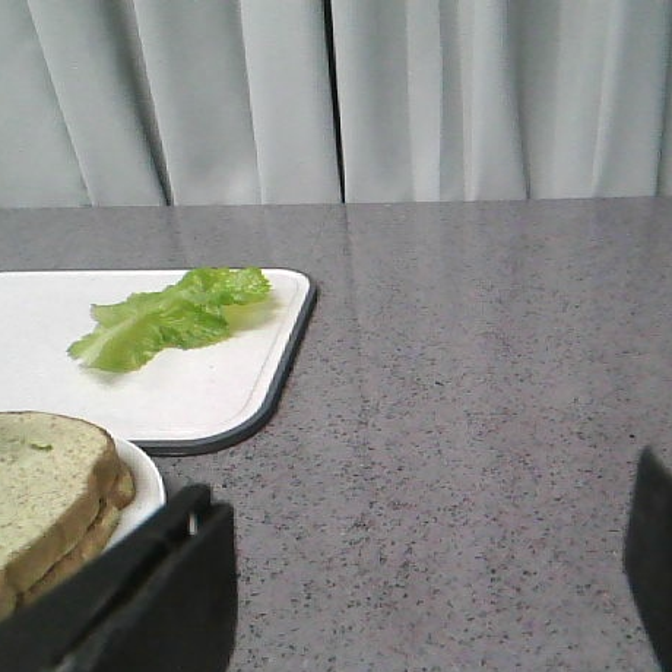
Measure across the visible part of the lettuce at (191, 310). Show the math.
True span ~ 14.8 cm
Endpoints: (70, 354), (269, 283)
Apparent span = sqrt((269 - 70)**2 + (354 - 283)**2) = 211 px
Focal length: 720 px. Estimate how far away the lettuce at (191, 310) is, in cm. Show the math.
Depth = focal length * true span / apparent span = 720 * 14.8 / 211 = 50.5 cm
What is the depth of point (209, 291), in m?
0.543
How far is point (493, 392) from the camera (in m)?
0.466
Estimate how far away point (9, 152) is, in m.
0.780
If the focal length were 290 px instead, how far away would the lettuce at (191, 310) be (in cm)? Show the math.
Depth = focal length * true span / apparent span = 290 * 14.8 / 211 = 20.3 cm
